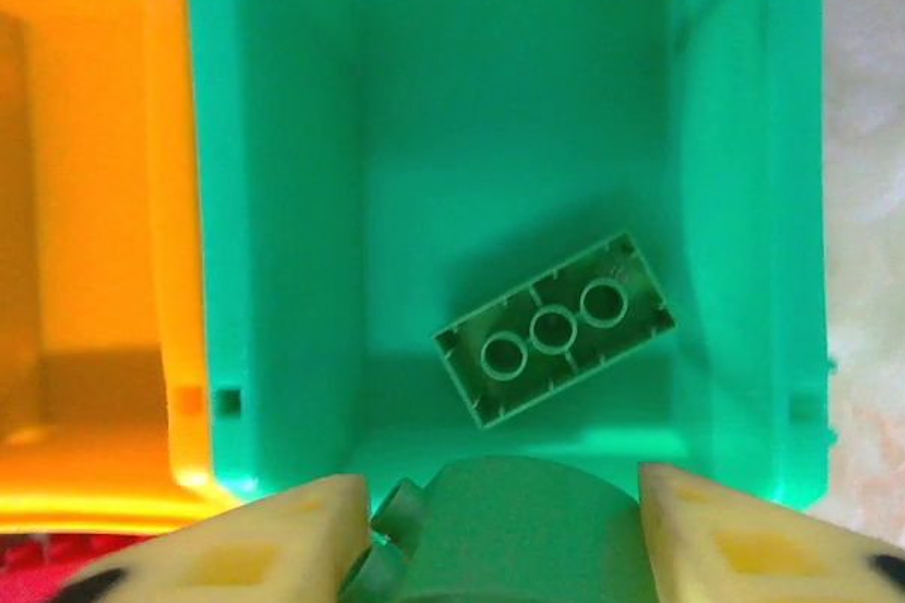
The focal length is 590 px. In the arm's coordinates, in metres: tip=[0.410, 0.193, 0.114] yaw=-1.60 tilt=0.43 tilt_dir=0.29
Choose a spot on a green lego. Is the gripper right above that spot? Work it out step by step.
Green lego: at (513, 540)
Going straight down, the gripper lands at: (496, 499)
Offset right in the image ≈ 0.005 m
Offset up in the image ≈ 0.001 m
Image right, in the arm's axes = (cos(yaw), sin(yaw)) = (cos(-1.60), sin(-1.60)) = (-0.029, -1.000)
Image up, in the arm's axes = (-sin(yaw), cos(yaw)) = (1.000, -0.029)
Move = offset right * image right + offset up * image up = 0.005 * (-0.029, -1.000) + 0.001 * (1.000, -0.029) = (0.001, -0.005) m
Goal = tip + move = (0.410, 0.193) + (0.001, -0.005) = (0.411, 0.188) m
Distance to move = sqrt(0.001^2 + (-0.005)^2) = 0.005 m
Lined up (within 0.02 m)? 0.005 < 0.02, so yes
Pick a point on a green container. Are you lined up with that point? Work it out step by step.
Green container: at (271, 209)
Going straight down, the gripper lands at: (496, 499)
Offset right in the image ≈ -0.051 m
Offset up in the image ≈ 0.051 m
Image right, in the arm's axes = (cos(yaw), sin(yaw)) = (cos(-1.60), sin(-1.60)) = (-0.029, -1.000)
Image up, in the arm's axes = (-sin(yaw), cos(yaw)) = (1.000, -0.029)
Move = offset right * image right + offset up * image up = -0.051 * (-0.029, -1.000) + 0.051 * (1.000, -0.029) = (0.052, 0.050) m
Goal = tip + move = (0.410, 0.193) + (0.052, 0.050) = (0.462, 0.243) m
Distance to move = sqrt(0.052^2 + 0.050^2) = 0.072 m
Lined up (within 0.02 m)? 0.072 >= 0.02, so no
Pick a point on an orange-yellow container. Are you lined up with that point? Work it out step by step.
Orange-yellow container: at (90, 209)
Going straight down, the gripper lands at: (496, 499)
Offset right in the image ≈ -0.154 m
Offset up in the image ≈ 0.060 m
Image right, in the arm's axes = (cos(yaw), sin(yaw)) = (cos(-1.60), sin(-1.60)) = (-0.029, -1.000)
Image up, in the arm's axes = (-sin(yaw), cos(yaw)) = (1.000, -0.029)
Move = offset right * image right + offset up * image up = -0.154 * (-0.029, -1.000) + 0.060 * (1.000, -0.029) = (0.064, 0.152) m
Goal = tip + move = (0.410, 0.193) + (0.064, 0.152) = (0.474, 0.345) m
Distance to move = sqrt(0.064^2 + 0.152^2) = 0.165 m
Lined up (within 0.02 m)? 0.165 >= 0.02, so no
